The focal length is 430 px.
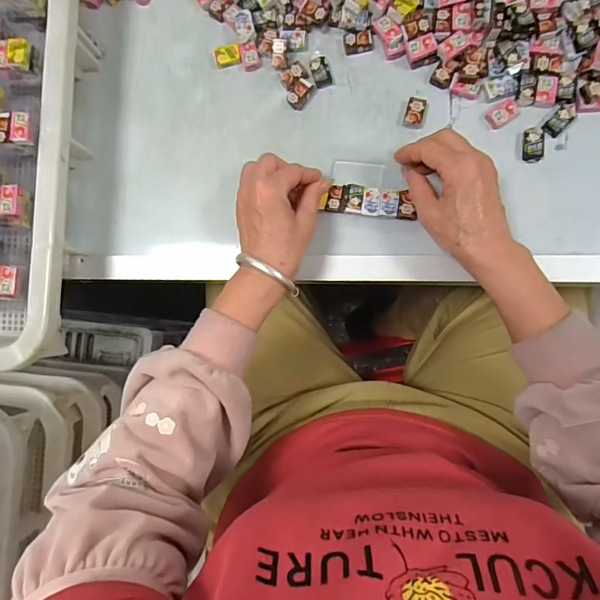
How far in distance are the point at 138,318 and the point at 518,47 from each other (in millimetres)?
887

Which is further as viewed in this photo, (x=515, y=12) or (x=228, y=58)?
(x=228, y=58)

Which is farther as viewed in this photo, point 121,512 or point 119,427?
point 119,427

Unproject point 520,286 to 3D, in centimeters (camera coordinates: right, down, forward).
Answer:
(16.8, -1.0, 32.5)

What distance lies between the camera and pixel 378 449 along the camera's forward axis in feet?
1.20

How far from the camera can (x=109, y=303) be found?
0.98 meters

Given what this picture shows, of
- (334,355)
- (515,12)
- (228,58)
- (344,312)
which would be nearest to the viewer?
(515,12)

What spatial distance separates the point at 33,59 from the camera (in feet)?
1.27

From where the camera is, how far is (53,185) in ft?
1.22

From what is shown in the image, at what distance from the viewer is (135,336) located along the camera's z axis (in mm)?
668

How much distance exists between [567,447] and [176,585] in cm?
28.4

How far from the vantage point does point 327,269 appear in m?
0.40

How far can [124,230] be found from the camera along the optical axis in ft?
1.42

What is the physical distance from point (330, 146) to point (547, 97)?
19.9cm

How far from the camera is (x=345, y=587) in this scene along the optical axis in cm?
20.4

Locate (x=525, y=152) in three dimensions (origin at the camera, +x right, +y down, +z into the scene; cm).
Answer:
(20.7, -13.5, 39.0)

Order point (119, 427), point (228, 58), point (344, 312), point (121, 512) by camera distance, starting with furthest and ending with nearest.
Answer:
point (344, 312)
point (228, 58)
point (119, 427)
point (121, 512)

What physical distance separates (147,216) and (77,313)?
552 millimetres

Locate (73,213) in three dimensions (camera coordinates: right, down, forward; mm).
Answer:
(-237, -90, 446)

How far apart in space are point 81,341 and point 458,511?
24.54 inches

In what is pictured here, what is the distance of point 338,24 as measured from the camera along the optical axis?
413 millimetres

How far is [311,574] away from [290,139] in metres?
0.36

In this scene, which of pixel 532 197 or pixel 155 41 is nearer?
pixel 532 197
